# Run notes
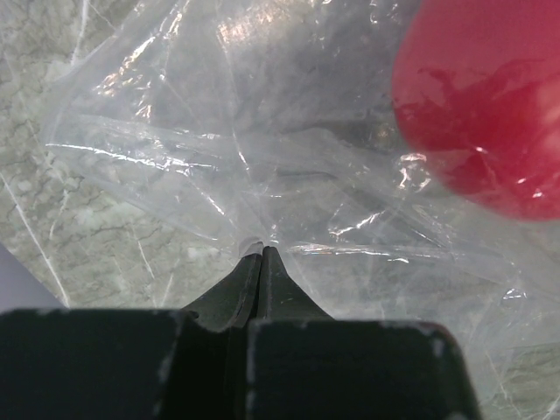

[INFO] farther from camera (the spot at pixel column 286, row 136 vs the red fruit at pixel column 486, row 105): spot at pixel column 286, row 136
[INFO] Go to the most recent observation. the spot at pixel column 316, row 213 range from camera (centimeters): 18.4
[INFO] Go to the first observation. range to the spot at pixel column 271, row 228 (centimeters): 19.4
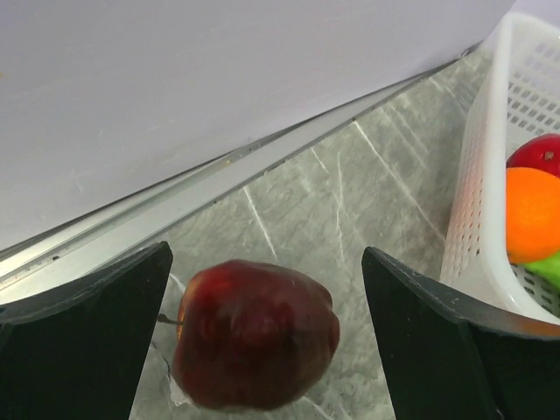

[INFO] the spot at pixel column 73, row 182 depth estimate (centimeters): 21.6
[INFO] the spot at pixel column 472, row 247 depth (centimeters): 20.4
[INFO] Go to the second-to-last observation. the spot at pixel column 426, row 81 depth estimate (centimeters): 12.0
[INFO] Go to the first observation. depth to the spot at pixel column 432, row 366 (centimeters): 3.0
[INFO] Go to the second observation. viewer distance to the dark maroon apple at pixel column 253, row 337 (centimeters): 15.0
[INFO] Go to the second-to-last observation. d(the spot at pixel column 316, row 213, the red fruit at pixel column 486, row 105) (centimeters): 9.4
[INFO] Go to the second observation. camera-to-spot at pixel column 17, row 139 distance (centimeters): 16.7
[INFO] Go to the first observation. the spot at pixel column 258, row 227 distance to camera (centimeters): 19.5
